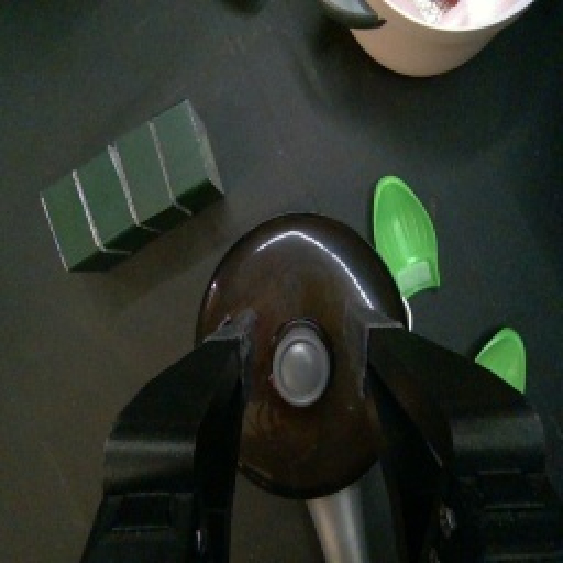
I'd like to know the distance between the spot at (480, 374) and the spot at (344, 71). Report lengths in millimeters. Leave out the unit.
171

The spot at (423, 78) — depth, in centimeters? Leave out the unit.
20.9

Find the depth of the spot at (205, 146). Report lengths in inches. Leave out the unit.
7.7

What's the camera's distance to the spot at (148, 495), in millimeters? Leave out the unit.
70

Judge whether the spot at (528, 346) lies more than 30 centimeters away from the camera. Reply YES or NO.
NO.

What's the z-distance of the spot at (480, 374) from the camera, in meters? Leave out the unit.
0.084

